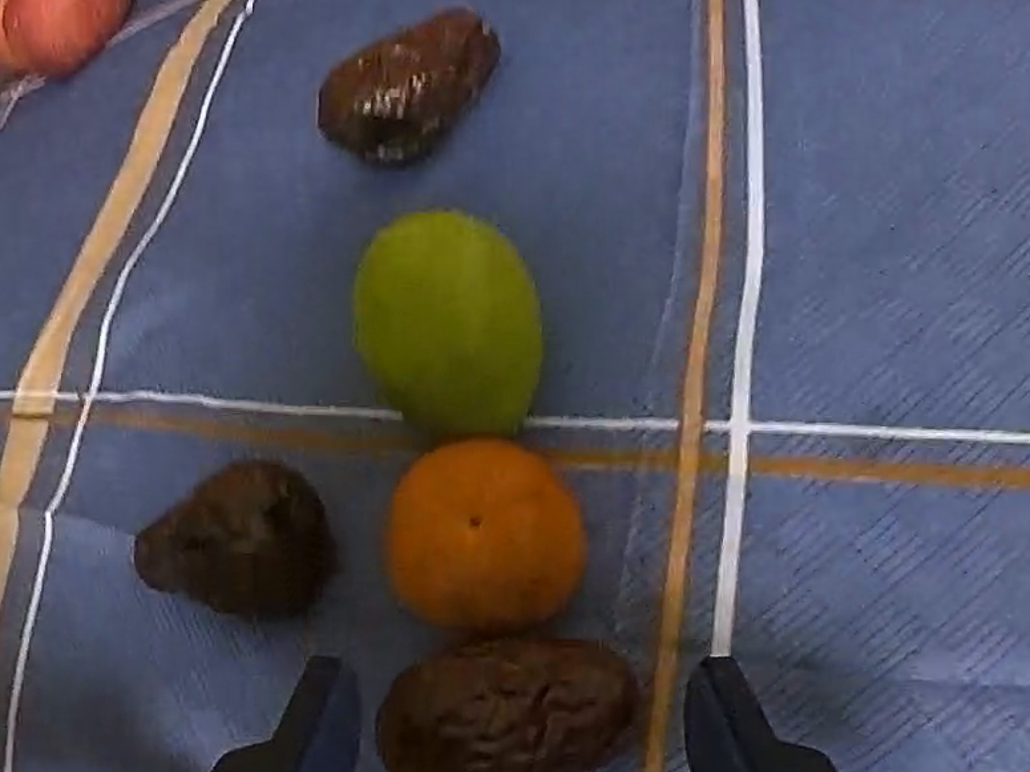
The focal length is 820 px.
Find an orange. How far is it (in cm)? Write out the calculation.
Position in the image: (485, 536)
Edge pixels: (387, 535), (584, 535)
Apparent size = 584 - 387 = 197 px
Actual size ≈ 3.4 cm
Distance from the camera = focal length * actual size / apparent size = 820 * 3.4 / 197 = 14.2 cm
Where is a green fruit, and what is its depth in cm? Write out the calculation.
Position in the image: (448, 307)
Edge pixels: (354, 324), (540, 324)
Apparent size = 540 - 354 = 186 px
Actual size ≈ 3.7 cm
Distance from the camera = focal length * actual size / apparent size = 820 * 3.7 / 186 = 16.3 cm
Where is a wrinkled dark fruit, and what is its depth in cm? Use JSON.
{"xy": [396, 97], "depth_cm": 19.0}
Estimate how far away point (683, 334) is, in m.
0.16
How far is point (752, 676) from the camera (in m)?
0.13
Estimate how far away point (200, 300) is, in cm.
22.5
